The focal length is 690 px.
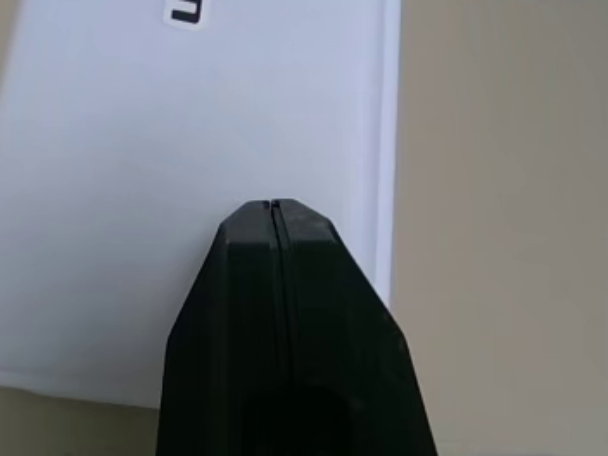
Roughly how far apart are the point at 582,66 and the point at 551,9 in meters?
0.018

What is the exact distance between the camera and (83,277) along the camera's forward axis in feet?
0.416

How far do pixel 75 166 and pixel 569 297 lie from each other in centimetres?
11.2

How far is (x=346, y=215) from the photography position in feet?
0.462

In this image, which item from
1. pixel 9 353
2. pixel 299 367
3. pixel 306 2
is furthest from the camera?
pixel 306 2

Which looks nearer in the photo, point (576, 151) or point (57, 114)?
point (57, 114)

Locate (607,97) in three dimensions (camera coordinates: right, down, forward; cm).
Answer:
(7.5, -3.3, 17.9)

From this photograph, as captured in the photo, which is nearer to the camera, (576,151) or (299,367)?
(299,367)

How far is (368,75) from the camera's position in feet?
0.496

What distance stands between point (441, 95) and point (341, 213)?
5.3 cm

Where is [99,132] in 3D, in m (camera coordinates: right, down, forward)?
(-0.041, -0.019, 0.134)

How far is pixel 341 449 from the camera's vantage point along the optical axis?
0.226 feet

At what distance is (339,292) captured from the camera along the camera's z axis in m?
0.089

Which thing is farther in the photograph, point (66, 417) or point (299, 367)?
point (66, 417)

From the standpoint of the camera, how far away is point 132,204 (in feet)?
0.430

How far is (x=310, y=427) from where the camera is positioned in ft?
0.237

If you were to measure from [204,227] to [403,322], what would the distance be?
0.051 metres

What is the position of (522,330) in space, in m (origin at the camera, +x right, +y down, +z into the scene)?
(0.048, 0.022, 0.158)

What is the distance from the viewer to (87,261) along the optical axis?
127 mm

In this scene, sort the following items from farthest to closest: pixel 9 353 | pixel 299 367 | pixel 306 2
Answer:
pixel 306 2
pixel 9 353
pixel 299 367

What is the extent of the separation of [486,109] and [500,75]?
1.1 cm

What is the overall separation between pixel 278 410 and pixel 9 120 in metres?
0.092

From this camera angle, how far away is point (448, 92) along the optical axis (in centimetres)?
17.5
